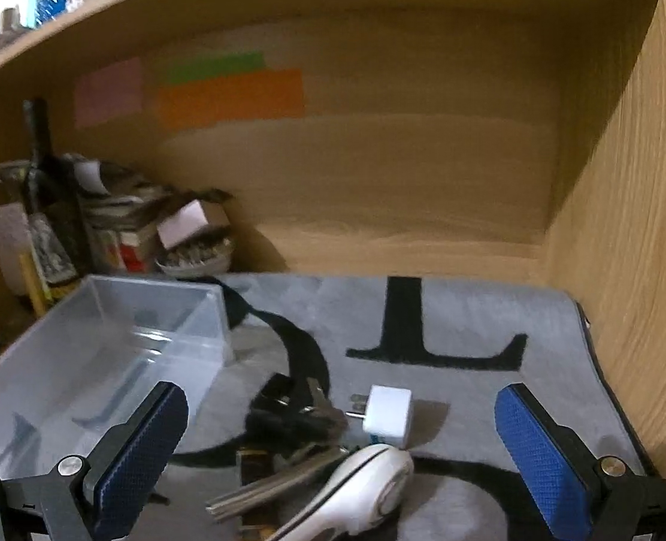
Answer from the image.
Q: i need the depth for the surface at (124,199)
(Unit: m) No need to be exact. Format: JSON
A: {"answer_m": 0.40}
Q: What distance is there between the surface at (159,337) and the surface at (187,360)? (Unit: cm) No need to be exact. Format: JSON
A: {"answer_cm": 8}
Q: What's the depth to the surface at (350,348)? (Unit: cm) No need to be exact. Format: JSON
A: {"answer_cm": 34}
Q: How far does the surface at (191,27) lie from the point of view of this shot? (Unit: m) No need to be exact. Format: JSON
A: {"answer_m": 0.35}
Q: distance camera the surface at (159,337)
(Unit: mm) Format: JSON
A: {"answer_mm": 344}
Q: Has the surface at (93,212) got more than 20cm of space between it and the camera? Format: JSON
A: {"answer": true}
